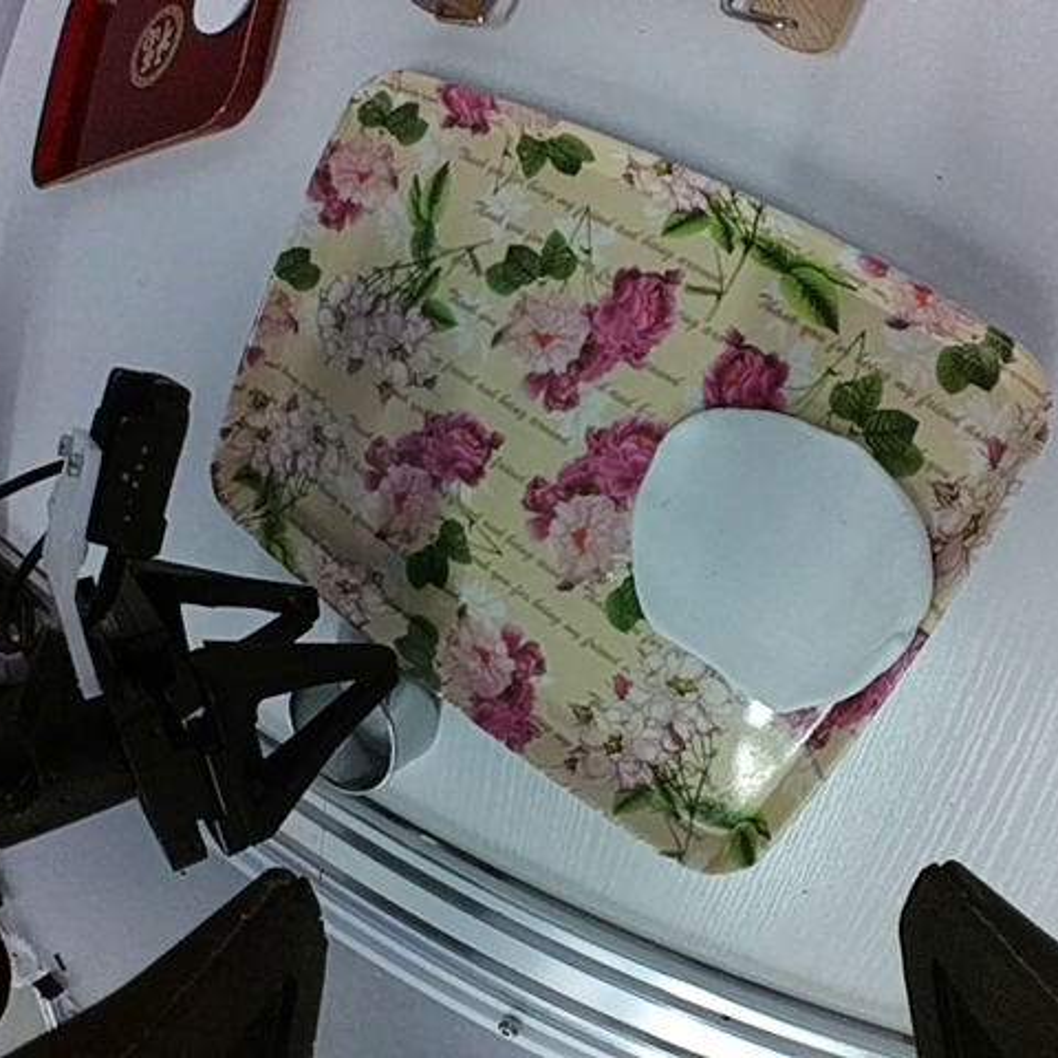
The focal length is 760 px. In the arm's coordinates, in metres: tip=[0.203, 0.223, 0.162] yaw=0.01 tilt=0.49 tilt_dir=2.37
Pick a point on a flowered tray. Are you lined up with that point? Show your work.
Flowered tray: at (510, 296)
Where the gripper would land: (802, 627)
Gap right in the image: about -0.110 m
Gap up in the image: about 0.117 m
Image right, in the arm's axes = (cos(yaw), sin(yaw)) = (cos(0.01), sin(0.01)) = (1.000, 0.010)
Image up, in the arm's axes = (-sin(yaw), cos(yaw)) = (-0.010, 1.000)
Move = gap right * image right + gap up * image up = -0.110 * (1.000, 0.010) + 0.117 * (-0.010, 1.000) = (-0.111, 0.116) m
New position = tip + move = (0.203, 0.223) + (-0.111, 0.116) = (0.092, 0.339) m
Distance to move = sqrt((-0.111)^2 + 0.116^2) = 0.161 m
Lined up (within 0.02 m)? 0.161 >= 0.02, so no
